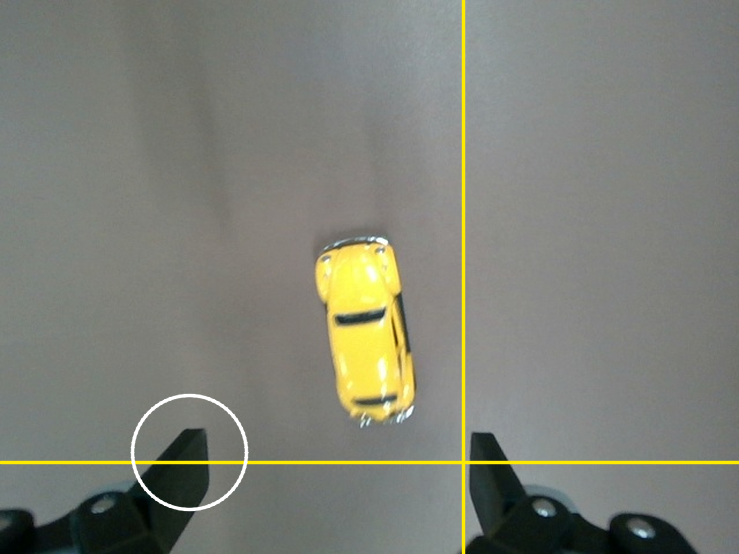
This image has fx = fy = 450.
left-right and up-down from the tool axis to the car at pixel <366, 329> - Right by 0.008 meters, up by 0.024 meters.
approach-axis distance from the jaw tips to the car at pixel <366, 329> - 0.080 meters.
